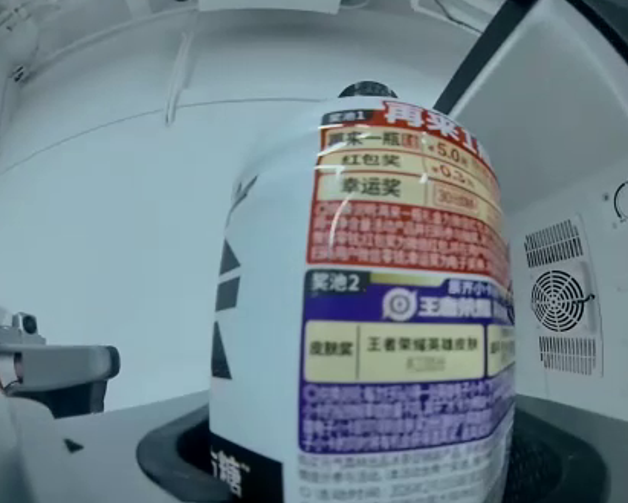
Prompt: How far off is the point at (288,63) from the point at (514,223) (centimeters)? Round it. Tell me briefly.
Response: The distance from the point at (514,223) to the point at (288,63) is 148 cm.

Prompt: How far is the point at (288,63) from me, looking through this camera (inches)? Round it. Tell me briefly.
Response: Measured from the camera, the point at (288,63) is 47 in away.

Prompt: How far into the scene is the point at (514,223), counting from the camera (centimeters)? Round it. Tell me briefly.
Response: From the lens, the point at (514,223) is about 26 cm away.

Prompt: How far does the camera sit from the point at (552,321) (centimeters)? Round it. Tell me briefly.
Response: Relative to the camera, the point at (552,321) sits at a depth of 19 cm.

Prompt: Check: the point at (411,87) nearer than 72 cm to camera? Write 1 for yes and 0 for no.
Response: 0

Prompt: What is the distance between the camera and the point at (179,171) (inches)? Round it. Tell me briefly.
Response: The range from the camera to the point at (179,171) is 38 in.

